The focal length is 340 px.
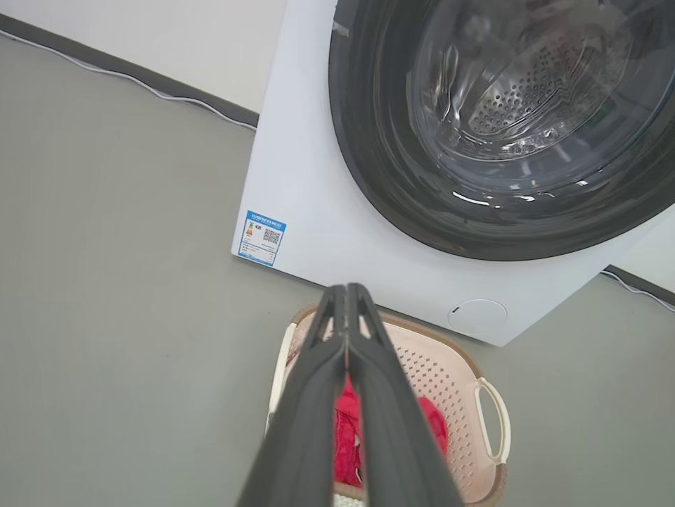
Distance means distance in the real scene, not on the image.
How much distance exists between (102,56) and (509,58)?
3.786 ft

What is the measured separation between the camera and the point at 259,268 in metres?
0.753

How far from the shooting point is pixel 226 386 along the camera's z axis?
55.7 centimetres

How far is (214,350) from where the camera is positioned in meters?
0.593

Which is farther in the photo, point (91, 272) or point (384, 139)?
point (91, 272)

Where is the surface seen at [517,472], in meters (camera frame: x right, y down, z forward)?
(0.347, 0.421, 0.627)

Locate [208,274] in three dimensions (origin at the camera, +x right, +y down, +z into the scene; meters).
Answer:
(-0.254, 0.043, 0.695)

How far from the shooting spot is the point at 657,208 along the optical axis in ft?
1.633

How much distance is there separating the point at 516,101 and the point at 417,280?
0.357 m

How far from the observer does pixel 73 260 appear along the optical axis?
2.021 ft

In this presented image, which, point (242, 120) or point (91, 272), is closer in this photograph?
point (91, 272)

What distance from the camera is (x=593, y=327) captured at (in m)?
1.060

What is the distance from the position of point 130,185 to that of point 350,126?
55.5 centimetres

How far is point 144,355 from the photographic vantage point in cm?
54.8

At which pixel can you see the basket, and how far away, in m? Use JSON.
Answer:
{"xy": [455, 384], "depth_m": 0.566}

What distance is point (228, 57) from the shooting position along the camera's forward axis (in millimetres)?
1045

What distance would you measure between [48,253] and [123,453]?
37.9cm

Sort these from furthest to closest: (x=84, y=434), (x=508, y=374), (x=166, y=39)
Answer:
(x=166, y=39) > (x=508, y=374) > (x=84, y=434)
